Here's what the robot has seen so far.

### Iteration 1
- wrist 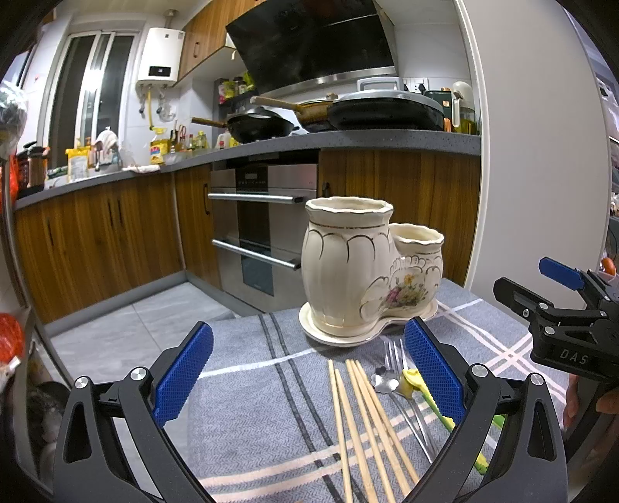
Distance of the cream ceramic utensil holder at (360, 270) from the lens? 20.3 centimeters
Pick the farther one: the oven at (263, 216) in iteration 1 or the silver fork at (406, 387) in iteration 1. the oven
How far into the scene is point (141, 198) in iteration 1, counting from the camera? 109.6 centimeters

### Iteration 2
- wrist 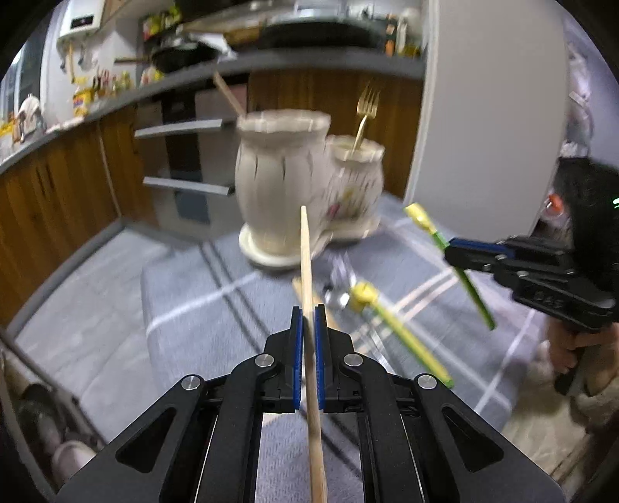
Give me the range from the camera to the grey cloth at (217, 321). 20.2 centimeters
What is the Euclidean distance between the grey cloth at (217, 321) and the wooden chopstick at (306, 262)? 10.9 centimeters
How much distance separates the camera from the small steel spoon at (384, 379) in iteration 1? 19.8 centimeters
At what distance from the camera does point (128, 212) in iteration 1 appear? 104.7 centimeters

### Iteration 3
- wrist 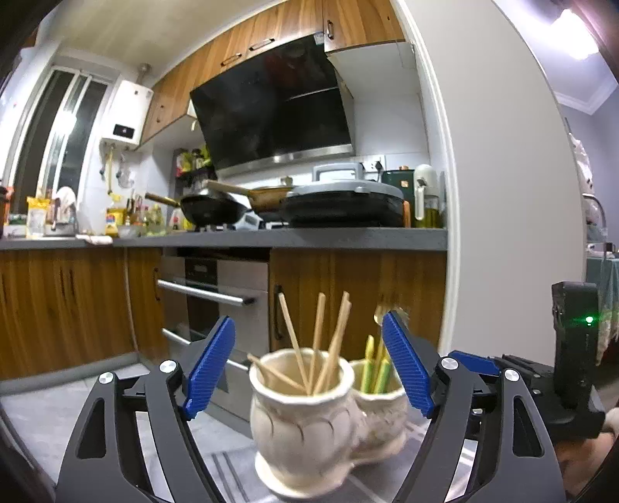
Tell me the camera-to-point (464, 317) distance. 32.3 centimeters
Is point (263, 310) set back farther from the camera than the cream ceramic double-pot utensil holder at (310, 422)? yes
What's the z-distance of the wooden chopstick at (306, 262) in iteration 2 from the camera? 15.7 centimeters
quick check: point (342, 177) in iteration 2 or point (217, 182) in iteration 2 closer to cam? point (342, 177) in iteration 2

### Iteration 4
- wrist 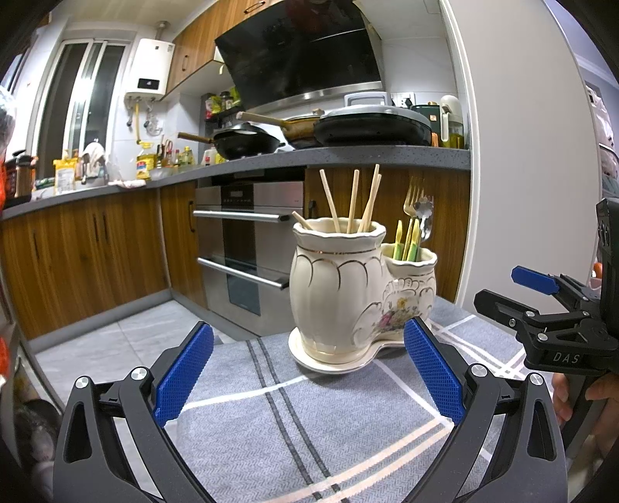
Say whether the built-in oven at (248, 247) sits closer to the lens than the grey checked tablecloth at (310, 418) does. no
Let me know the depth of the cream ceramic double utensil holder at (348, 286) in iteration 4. 19.0 centimeters
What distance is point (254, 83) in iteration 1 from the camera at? 120.9 centimeters
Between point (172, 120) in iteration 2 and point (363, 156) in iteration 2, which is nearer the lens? point (363, 156) in iteration 2
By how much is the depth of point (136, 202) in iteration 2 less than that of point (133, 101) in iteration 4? 20.0 centimeters
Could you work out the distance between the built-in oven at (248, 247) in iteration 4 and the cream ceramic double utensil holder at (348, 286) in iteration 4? 69.2 centimeters
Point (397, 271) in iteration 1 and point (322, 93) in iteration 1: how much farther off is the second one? 88.5 centimeters
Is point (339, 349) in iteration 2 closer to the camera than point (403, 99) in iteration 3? yes
